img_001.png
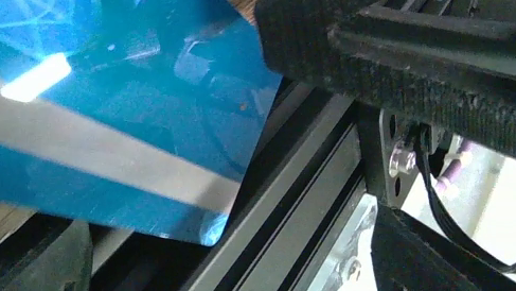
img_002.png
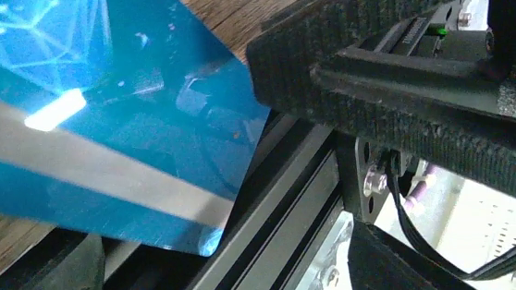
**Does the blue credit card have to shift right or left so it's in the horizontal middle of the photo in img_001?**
Right

